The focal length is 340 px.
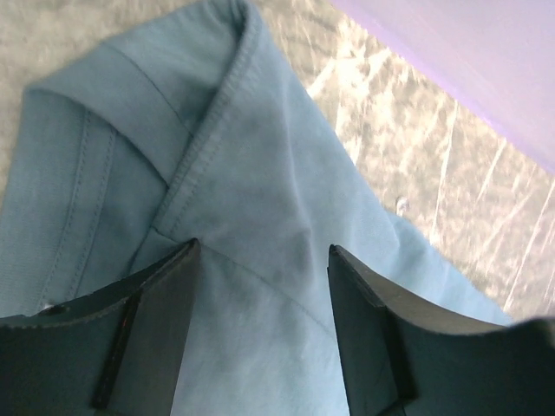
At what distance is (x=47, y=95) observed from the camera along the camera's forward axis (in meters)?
0.114

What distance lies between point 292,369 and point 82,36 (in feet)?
0.605

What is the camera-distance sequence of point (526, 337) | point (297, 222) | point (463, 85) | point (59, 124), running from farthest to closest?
point (463, 85), point (297, 222), point (59, 124), point (526, 337)

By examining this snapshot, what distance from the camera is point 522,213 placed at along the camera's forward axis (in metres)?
0.354

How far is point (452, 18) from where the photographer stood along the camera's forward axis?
0.653ft

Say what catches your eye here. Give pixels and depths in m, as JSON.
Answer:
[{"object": "cloth", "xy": [251, 165], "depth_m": 0.150}]

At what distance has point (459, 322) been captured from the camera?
6.7 cm

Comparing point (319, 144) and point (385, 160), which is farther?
point (385, 160)

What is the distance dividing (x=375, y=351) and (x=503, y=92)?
0.249 metres

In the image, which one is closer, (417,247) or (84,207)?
(84,207)

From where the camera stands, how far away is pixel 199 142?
138 millimetres

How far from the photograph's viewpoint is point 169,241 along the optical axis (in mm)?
141

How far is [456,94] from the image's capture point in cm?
24.6

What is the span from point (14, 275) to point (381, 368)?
0.123 m

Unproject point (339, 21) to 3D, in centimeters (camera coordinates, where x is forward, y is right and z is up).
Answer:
(17.7, 3.3, 10.0)

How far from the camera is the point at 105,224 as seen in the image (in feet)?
0.422

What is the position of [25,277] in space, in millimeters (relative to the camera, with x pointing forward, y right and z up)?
(120, -89, -24)

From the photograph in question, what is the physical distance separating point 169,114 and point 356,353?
0.357 feet
